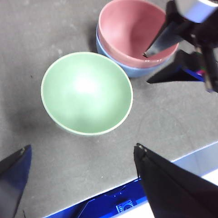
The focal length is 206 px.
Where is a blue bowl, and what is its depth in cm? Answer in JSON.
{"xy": [130, 69], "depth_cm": 36.2}
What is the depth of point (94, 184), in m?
0.351
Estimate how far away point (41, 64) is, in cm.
42.5
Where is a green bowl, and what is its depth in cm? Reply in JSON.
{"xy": [87, 92], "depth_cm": 39.7}
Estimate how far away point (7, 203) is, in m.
0.099
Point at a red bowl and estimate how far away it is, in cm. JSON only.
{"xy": [128, 27], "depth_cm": 43.6}
